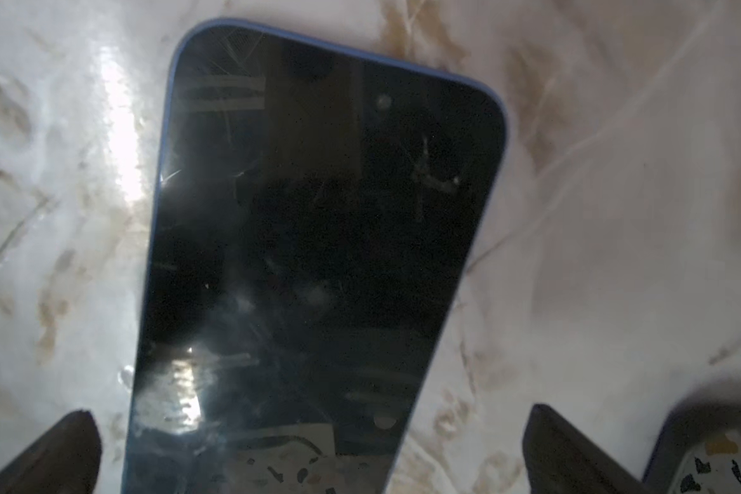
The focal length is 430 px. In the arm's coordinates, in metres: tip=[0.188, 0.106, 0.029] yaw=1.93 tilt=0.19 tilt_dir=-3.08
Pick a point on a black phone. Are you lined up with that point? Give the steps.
Black phone: at (329, 164)
Where the gripper would land: (308, 382)
Error right in the picture ~ 0.005 m
Error up in the picture ~ 0.054 m
Picture right, in the arm's axes = (cos(yaw), sin(yaw)) = (cos(1.93), sin(1.93)) = (-0.352, 0.936)
Picture up, in the arm's axes = (-sin(yaw), cos(yaw)) = (-0.936, -0.352)
Move = error right * picture right + error up * picture up = 0.005 * (-0.352, 0.936) + 0.054 * (-0.936, -0.352) = (-0.052, -0.014) m
New position = tip + move = (0.188, 0.106) + (-0.052, -0.014) = (0.136, 0.092) m
Distance to move = sqrt((-0.052)**2 + (-0.014)**2) = 0.054 m
Lined up (within 0.02 m)? 0.054 >= 0.02, so no
